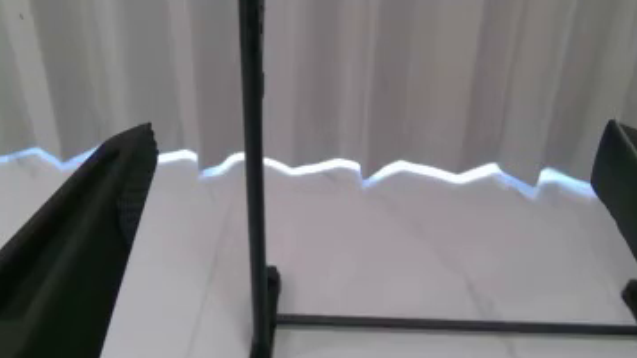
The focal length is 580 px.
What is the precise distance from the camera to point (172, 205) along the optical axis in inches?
51.94

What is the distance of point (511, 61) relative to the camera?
4.561 ft

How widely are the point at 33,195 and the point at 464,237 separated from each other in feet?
3.19

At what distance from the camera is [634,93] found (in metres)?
1.42

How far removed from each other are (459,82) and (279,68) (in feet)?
1.43

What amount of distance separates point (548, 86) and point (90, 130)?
1.15 metres

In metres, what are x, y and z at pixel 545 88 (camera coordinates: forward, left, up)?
(1.370, -0.544, 0.219)

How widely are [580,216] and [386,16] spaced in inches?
25.74

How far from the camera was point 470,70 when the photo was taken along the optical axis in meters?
1.36

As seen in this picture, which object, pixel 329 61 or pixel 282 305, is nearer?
pixel 282 305

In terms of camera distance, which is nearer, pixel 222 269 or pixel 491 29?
pixel 222 269

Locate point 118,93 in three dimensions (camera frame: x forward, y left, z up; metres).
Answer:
(1.445, 0.496, 0.215)

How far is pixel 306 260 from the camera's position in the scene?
118.5 cm

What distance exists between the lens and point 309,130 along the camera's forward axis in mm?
1482

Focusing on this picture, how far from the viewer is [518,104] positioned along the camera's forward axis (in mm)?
1430

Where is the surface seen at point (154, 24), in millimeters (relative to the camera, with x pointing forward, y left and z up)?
(1347, 382, 364)

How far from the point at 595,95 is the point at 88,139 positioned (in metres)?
1.29

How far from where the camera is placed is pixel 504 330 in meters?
1.04

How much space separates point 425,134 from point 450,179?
134mm

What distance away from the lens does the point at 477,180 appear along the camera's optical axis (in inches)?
57.47

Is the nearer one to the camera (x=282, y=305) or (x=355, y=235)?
(x=282, y=305)
